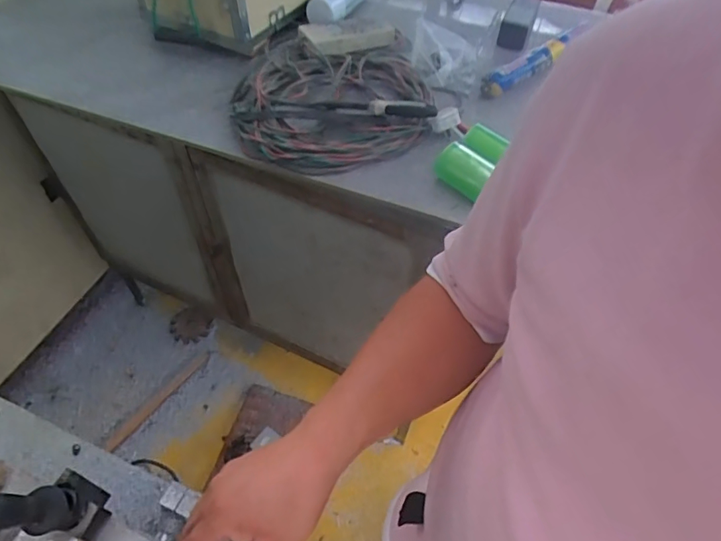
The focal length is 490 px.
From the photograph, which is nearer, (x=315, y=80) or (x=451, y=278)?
(x=451, y=278)

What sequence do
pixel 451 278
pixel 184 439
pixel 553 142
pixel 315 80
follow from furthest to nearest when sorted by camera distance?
pixel 184 439, pixel 315 80, pixel 451 278, pixel 553 142

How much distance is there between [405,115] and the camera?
77.6 cm

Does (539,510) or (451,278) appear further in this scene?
(451,278)

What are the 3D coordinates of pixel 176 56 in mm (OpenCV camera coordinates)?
(-343, -400, 913)

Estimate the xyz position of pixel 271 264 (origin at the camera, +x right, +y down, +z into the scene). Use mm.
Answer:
(-178, -13, 978)

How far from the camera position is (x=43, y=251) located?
4.239 ft

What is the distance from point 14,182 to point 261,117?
2.340 ft

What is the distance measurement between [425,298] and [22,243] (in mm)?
1197

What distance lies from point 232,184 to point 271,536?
2.078 ft

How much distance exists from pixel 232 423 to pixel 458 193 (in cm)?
113.0

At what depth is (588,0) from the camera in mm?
2263

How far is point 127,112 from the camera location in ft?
2.600

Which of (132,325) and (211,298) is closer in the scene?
(211,298)

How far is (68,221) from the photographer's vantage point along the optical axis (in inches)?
51.04

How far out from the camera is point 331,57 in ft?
2.874

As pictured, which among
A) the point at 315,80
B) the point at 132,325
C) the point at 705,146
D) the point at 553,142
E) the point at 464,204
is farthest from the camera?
the point at 132,325

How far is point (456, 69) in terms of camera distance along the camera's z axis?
0.837 metres

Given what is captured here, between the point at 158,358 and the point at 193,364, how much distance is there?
0.113 m

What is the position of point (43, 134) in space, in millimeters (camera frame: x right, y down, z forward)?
(-658, -283, 1016)

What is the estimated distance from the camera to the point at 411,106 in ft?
2.547

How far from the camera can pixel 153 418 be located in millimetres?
1438

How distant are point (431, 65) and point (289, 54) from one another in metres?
0.255
